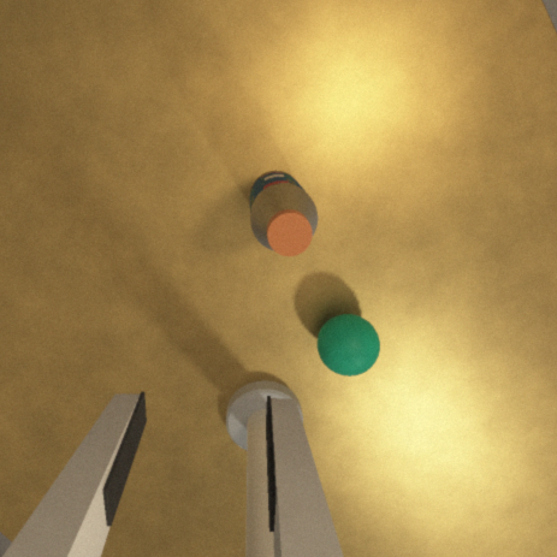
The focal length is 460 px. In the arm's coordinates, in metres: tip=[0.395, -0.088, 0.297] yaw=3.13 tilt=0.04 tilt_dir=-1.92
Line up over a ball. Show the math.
Ball: at (348, 344)
Where the gripper would land: (237, 193)
Error right in the image ≈ 0.114 m
Error up in the image ≈ -0.136 m
Image right, in the arm's axes = (cos(yaw), sin(yaw)) = (cos(3.13), sin(3.13)) = (-1.000, 0.012)
Image up, in the arm's axes = (-sin(yaw), cos(yaw)) = (-0.012, -1.000)
Move = error right × image right + error up × image up = 0.114 × (-1.000, 0.012) + (-0.136) × (-0.012, -1.000) = (-0.112, 0.137) m
Goal = tip + move = (0.395, -0.088) + (-0.112, 0.137) = (0.283, 0.049) m
Distance to move = √((-0.112)² + 0.137²) = 0.177 m
Lined up already (within 0.02 m)? 0.177 ≥ 0.02, so no
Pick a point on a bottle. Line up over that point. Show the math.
Bottle: at (286, 223)
Where the gripper would land: (237, 193)
Error right in the image ≈ 0.037 m
Error up in the image ≈ 0.005 m (measured in the arm's xy plane; from this camera angle, the point appears below the landing spot)
Image right, in the arm's axes = (cos(yaw), sin(yaw)) = (cos(3.13), sin(3.13)) = (-1.000, 0.012)
Image up, in the arm's axes = (-sin(yaw), cos(yaw)) = (-0.012, -1.000)
Move = error right × image right + error up × image up = 0.037 × (-1.000, 0.012) + 0.005 × (-0.012, -1.000) = (-0.037, -0.005) m
Goal = tip + move = (0.395, -0.088) + (-0.037, -0.005) = (0.358, -0.093) m
Distance to move = √((-0.037)² + (-0.005)²) = 0.037 m
Lined up already (within 0.02 m)? 0.037 ≥ 0.02, so no
